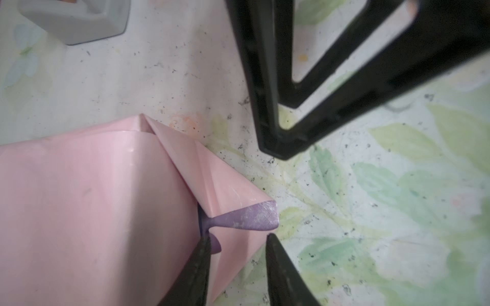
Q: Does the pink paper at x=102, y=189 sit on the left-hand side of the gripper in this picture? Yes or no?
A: Yes
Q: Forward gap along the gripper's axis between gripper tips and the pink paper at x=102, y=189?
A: 1.3 cm
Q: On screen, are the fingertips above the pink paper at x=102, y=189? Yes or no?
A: No
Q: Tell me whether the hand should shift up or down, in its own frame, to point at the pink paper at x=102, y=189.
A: Up
